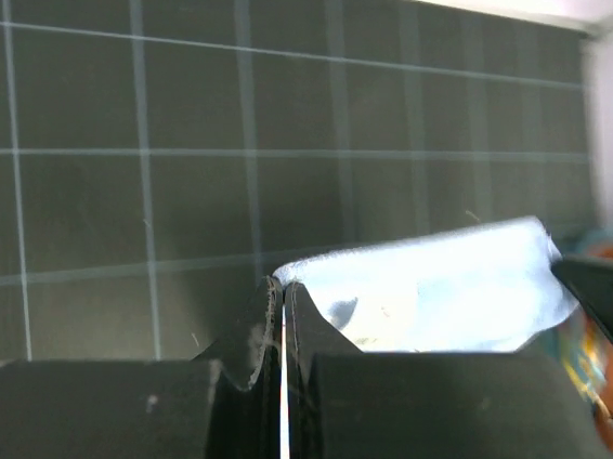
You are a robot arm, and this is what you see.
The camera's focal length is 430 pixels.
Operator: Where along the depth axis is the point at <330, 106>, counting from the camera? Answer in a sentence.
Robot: The point at <330, 106> has a depth from the camera of 468 millimetres.
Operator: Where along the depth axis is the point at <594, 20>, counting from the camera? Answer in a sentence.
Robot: The point at <594, 20> has a depth from the camera of 659 millimetres.
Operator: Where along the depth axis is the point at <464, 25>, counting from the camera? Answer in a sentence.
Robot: The point at <464, 25> has a depth from the camera of 553 millimetres.
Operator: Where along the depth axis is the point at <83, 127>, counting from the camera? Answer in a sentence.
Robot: The point at <83, 127> has a depth from the camera of 366 millimetres.
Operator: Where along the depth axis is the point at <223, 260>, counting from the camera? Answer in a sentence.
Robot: The point at <223, 260> has a depth from the camera of 413 millimetres.
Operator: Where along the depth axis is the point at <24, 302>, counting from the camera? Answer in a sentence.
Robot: The point at <24, 302> has a depth from the camera of 342 millimetres.
